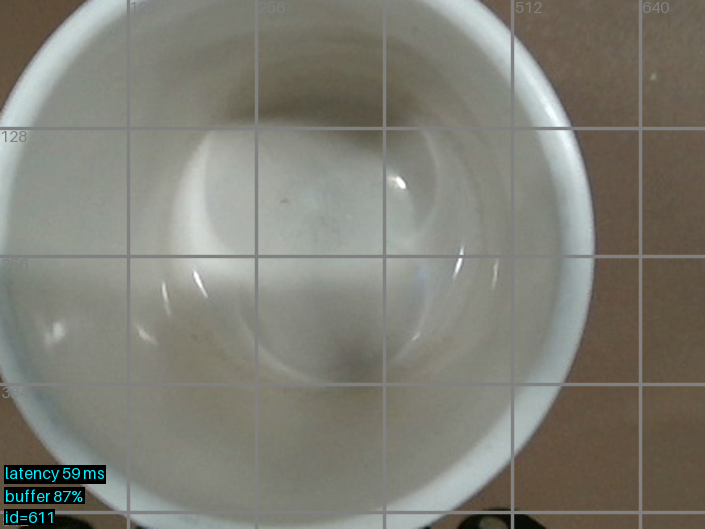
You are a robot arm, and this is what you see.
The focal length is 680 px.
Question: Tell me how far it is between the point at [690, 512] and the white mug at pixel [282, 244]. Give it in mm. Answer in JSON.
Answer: {"answer_mm": 139}

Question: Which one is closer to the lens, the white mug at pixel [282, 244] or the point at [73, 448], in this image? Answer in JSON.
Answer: {"answer": "point at [73, 448]"}

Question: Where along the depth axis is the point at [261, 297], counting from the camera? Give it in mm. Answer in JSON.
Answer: {"answer_mm": 177}

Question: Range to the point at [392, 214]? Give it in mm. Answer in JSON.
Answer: {"answer_mm": 171}

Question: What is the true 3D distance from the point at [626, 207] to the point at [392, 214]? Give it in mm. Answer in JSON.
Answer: {"answer_mm": 70}

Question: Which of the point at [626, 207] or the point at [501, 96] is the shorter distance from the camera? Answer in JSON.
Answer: {"answer": "point at [501, 96]"}

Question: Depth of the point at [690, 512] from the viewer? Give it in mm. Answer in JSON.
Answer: {"answer_mm": 200}

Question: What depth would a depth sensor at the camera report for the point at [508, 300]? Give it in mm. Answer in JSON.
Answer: {"answer_mm": 136}

